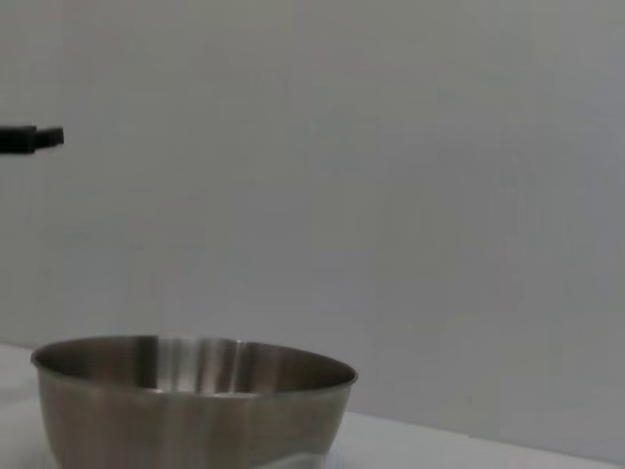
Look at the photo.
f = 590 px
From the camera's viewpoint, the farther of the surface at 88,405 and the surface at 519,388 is the surface at 519,388.
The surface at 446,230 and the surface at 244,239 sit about 24cm from each other.
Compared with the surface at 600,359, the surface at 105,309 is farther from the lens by 21cm.
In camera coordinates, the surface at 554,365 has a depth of 59cm.
